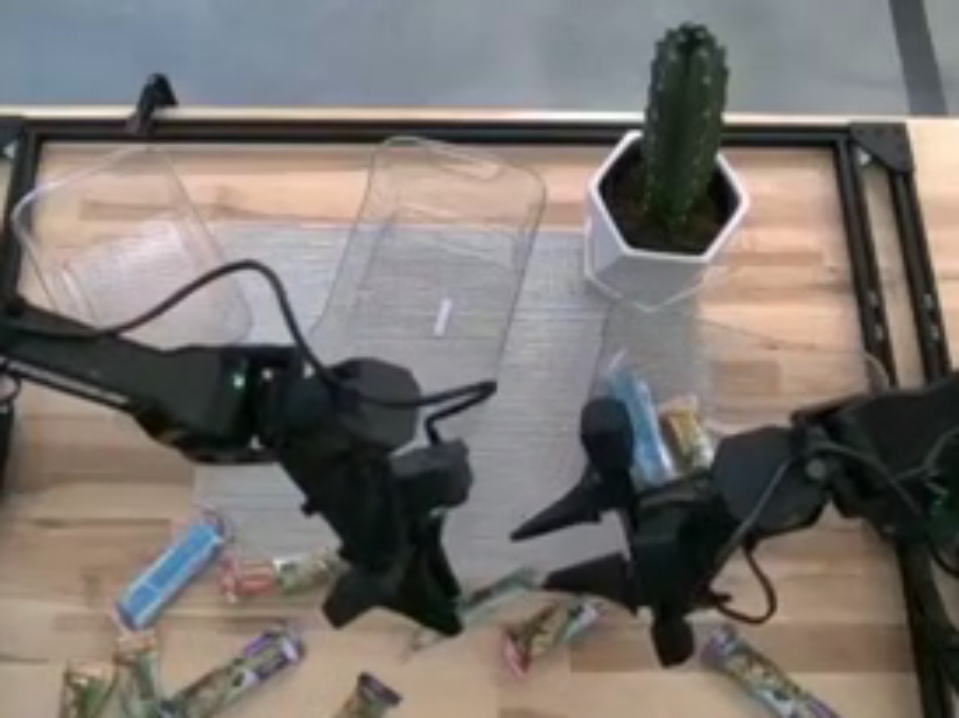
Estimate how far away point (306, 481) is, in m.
0.789
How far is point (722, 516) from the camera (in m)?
0.757
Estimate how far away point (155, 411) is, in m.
0.734
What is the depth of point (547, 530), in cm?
79.7
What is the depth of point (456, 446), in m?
0.795
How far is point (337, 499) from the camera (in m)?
0.785
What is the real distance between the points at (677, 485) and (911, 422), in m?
0.159
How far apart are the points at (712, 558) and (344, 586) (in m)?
0.250
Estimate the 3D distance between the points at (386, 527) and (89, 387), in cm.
22.7
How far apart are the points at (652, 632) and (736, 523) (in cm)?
9.8
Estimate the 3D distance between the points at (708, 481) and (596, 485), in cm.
7.7
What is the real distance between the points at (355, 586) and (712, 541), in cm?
24.6
